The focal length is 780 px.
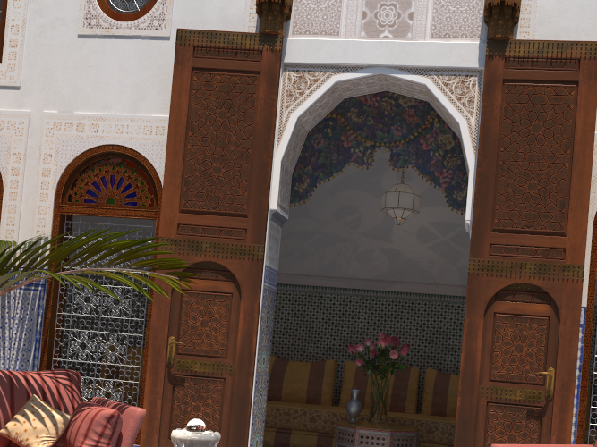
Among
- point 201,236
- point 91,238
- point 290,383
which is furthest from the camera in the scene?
point 290,383

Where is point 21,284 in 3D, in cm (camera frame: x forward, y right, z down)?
(356, -121, 28)

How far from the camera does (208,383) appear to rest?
13.6ft

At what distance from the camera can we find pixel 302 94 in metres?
4.38

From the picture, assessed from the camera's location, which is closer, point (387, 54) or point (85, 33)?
point (387, 54)

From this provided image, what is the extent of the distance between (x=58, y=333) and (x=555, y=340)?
2764 mm

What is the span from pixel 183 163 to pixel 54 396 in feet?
4.78

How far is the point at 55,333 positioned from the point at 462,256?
3.28m

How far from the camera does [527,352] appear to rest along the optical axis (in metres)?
3.83

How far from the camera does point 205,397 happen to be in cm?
413

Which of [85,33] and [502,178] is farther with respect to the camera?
[85,33]

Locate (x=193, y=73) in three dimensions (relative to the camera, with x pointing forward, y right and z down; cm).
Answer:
(444, -55, -79)

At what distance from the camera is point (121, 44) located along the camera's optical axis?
15.4ft

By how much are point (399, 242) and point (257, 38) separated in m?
2.55

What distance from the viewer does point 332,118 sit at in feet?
15.2

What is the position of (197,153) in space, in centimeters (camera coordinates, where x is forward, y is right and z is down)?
(436, -54, -37)

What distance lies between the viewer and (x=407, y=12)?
434cm

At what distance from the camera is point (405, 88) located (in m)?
4.42

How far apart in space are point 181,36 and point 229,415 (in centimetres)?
205

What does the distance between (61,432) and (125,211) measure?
4.90ft

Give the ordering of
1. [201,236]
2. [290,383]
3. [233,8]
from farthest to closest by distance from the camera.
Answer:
[290,383], [233,8], [201,236]

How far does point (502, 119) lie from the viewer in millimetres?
4058

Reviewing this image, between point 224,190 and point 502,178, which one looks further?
point 224,190
